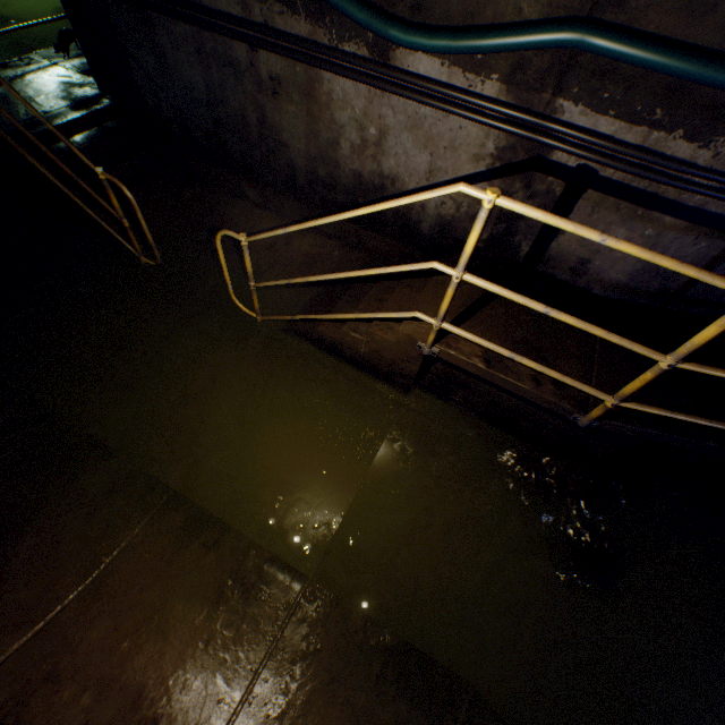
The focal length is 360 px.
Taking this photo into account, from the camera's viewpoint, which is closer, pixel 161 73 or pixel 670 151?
pixel 670 151

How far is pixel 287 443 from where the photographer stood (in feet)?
10.7

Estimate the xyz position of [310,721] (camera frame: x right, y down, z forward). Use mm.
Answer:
(-305, 2123, 2146)

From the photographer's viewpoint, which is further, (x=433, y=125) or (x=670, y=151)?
(x=433, y=125)

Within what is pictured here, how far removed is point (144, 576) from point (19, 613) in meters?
0.65

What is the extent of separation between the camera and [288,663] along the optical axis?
230cm

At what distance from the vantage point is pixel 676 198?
8.45 feet

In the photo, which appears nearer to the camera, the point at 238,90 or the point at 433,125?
the point at 433,125

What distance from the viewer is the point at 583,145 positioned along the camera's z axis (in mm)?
2609

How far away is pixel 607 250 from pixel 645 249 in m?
1.63

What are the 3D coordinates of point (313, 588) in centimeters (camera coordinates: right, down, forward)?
(-35, 160, 257)

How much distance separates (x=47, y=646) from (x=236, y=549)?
1092mm

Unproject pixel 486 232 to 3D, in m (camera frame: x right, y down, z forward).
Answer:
(1.18, -1.23, 3.44)

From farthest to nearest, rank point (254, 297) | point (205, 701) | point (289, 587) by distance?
point (254, 297) > point (289, 587) > point (205, 701)

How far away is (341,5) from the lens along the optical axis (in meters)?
2.56

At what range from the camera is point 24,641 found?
6.83 feet

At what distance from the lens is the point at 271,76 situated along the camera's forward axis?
335 cm

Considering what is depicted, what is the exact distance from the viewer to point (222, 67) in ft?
11.5

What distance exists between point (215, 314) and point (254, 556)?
252cm

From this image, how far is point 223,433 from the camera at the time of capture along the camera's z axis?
326 cm

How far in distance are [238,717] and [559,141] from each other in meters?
4.23

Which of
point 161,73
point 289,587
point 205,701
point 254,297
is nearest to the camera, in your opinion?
point 205,701

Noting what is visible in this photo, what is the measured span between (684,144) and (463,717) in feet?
12.8
